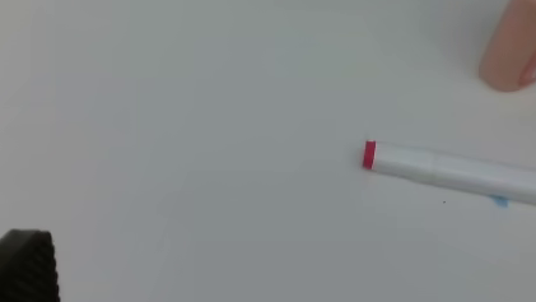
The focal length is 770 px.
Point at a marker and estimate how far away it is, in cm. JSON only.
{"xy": [511, 182], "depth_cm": 40.8}
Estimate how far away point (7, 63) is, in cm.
44.2
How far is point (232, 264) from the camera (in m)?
0.382
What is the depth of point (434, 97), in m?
0.445
